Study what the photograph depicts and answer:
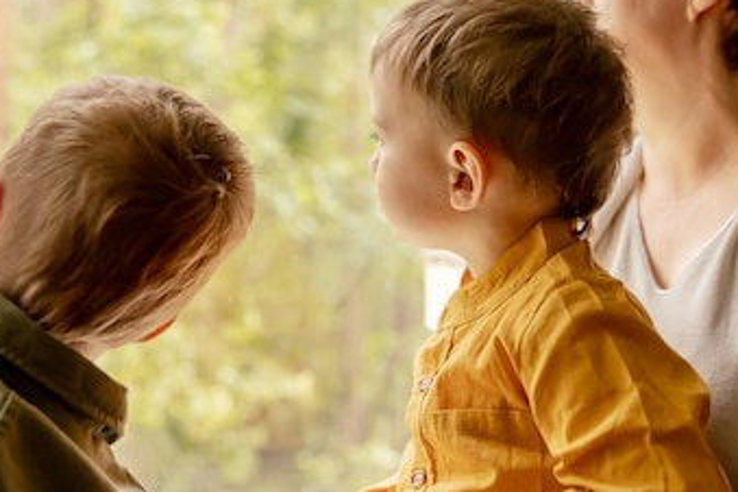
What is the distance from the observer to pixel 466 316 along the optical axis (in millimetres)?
1075

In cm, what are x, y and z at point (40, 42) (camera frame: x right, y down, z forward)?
(-63, -39, 220)

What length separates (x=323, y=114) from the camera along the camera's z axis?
276 centimetres

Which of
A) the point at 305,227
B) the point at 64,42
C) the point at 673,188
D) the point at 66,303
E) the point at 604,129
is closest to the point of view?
the point at 66,303

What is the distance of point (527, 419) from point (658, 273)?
1.32 feet

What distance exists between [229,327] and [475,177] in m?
1.63

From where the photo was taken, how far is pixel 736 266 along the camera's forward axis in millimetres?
1253

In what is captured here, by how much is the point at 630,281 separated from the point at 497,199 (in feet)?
1.13

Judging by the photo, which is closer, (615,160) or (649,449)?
(649,449)

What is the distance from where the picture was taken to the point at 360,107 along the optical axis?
2.77 metres

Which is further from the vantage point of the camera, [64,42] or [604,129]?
[64,42]

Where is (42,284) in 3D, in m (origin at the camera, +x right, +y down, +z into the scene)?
(-0.25, 0.03, 0.89)

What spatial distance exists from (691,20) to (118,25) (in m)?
1.26

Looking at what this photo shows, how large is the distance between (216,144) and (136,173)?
0.28 feet

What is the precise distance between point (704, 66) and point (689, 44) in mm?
32

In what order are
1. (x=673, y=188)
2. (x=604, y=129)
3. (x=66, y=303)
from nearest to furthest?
(x=66, y=303) → (x=604, y=129) → (x=673, y=188)

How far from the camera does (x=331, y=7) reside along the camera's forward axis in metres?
2.76

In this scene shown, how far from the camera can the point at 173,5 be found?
2350 mm

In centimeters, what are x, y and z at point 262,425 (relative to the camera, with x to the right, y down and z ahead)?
(-25, 41, 271)

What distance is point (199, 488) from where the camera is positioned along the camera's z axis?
7.17ft

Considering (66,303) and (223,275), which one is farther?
(223,275)

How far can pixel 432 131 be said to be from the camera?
1.06 meters

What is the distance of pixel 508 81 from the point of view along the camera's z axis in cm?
102
